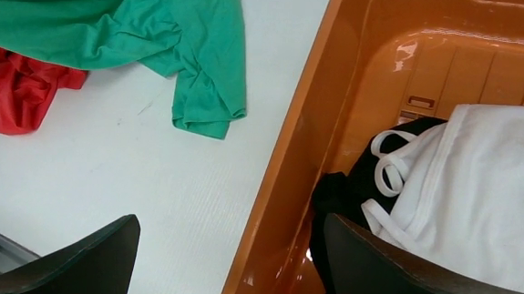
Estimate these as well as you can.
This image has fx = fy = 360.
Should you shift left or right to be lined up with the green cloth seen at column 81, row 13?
left
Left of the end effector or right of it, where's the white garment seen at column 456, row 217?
right
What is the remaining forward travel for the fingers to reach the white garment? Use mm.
53 mm
